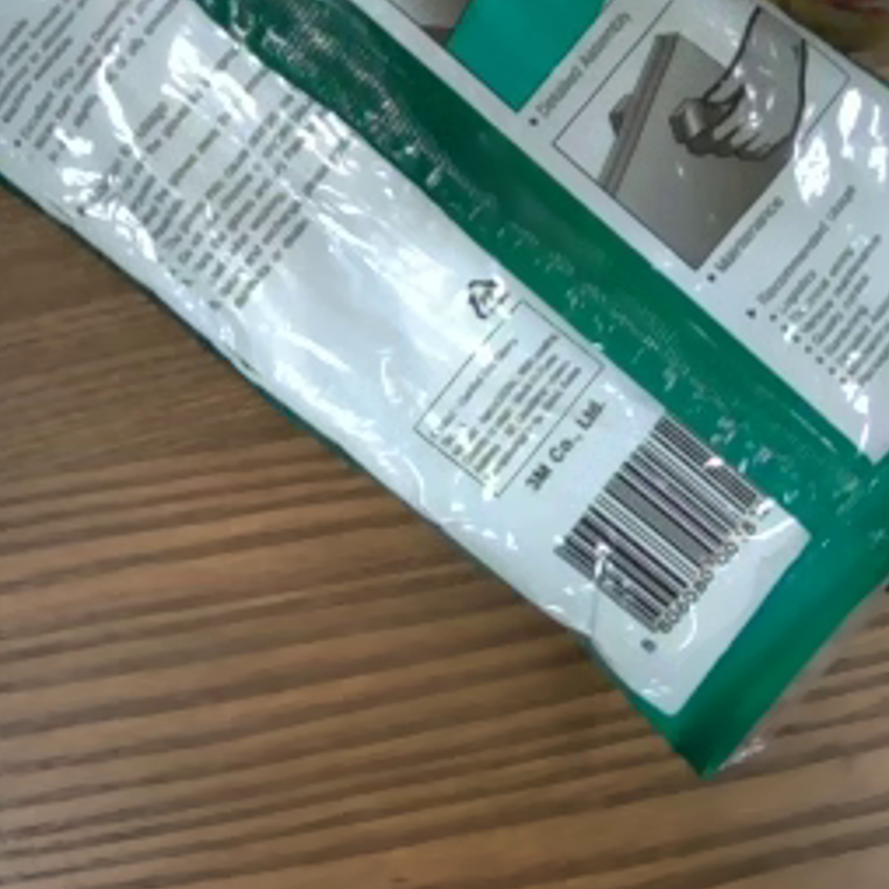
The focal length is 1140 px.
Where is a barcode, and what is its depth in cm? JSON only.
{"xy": [659, 530], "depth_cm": 23.1}
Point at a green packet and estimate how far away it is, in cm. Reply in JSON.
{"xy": [631, 278], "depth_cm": 22.4}
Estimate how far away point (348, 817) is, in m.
0.252
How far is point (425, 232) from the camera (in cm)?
22.0
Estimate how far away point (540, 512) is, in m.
0.228
